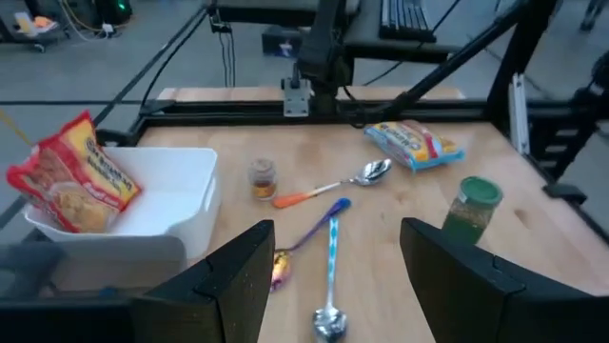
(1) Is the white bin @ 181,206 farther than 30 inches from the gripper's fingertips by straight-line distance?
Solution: no
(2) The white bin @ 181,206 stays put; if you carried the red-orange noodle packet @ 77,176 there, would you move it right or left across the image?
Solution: right
